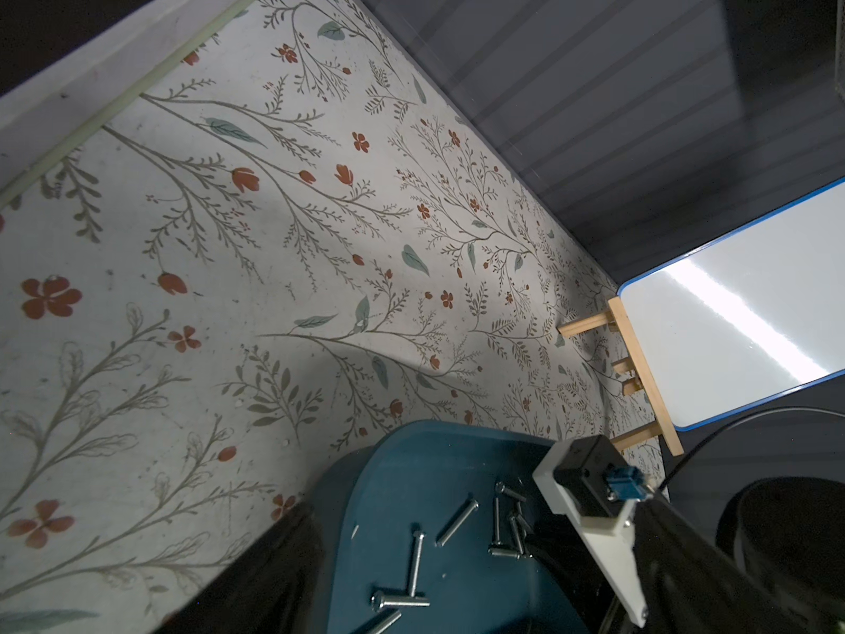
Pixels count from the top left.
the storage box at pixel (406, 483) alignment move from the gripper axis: Left 1.7 inches, then down 4.3 inches.
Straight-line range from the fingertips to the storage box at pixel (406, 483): 6.1 inches.
